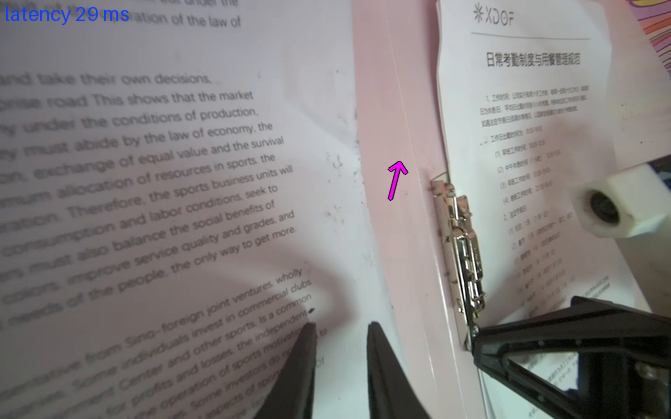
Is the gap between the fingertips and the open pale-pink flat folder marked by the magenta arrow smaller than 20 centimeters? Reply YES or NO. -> YES.
